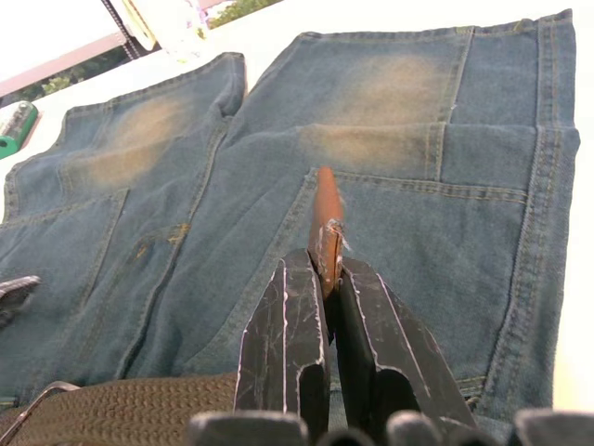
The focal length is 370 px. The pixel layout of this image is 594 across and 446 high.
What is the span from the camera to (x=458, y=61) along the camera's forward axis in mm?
319

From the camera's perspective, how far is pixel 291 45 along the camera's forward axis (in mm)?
415

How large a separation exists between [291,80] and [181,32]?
186 mm

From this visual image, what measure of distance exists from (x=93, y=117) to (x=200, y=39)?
17.8 centimetres

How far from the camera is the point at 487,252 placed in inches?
7.66

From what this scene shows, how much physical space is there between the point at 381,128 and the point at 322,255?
0.228 metres

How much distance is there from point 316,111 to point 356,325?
0.289m

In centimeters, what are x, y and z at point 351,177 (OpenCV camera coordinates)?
(3.8, -3.3, 26.0)

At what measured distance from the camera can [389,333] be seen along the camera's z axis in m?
0.065

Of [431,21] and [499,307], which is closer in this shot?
[499,307]

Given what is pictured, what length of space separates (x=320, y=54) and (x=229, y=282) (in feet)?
0.917

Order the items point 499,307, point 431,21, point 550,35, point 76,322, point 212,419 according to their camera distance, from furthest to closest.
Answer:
1. point 431,21
2. point 550,35
3. point 76,322
4. point 499,307
5. point 212,419

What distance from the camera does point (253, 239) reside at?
25.0 centimetres

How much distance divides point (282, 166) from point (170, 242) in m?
0.103

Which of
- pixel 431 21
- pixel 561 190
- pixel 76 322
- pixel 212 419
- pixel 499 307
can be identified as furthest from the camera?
pixel 431 21

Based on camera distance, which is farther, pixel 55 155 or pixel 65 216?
pixel 55 155

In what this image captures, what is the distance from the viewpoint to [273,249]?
0.240 metres

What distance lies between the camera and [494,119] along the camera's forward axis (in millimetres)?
256

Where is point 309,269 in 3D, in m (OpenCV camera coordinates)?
(0.002, 0.010, 0.078)

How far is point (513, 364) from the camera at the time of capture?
155mm

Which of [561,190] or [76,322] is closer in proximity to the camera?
[561,190]

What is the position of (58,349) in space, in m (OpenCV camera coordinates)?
(-0.162, 0.084, 0.240)

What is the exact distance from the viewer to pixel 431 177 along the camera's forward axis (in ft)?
0.781
